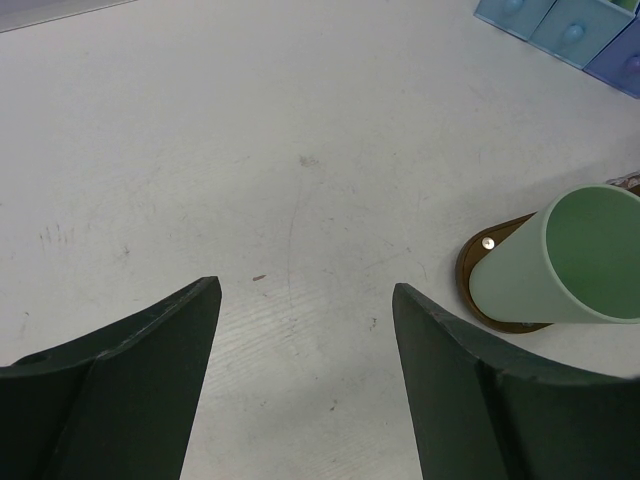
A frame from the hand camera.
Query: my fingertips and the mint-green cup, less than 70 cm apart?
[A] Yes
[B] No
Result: [A]
